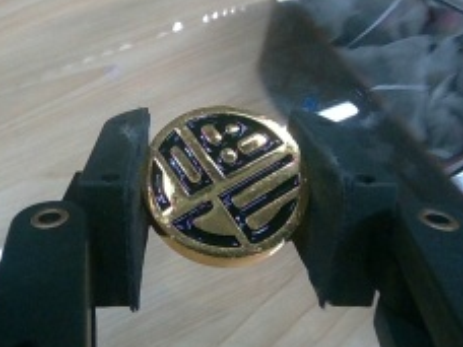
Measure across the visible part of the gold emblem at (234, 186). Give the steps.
Actual size ≈ 3.2 cm
Edge pixels: (147, 186), (305, 186)
Apparent size = 305 − 147 = 158 px
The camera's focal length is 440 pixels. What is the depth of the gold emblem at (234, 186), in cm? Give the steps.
Depth = focal length × actual size ÷ apparent size = 440 × 3.2 ÷ 158 = 8.9 cm
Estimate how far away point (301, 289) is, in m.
0.19
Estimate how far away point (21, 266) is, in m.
0.06
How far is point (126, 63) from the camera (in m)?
0.26
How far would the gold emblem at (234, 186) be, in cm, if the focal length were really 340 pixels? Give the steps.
Depth = focal length × actual size ÷ apparent size = 340 × 3.2 ÷ 158 = 6.9 cm
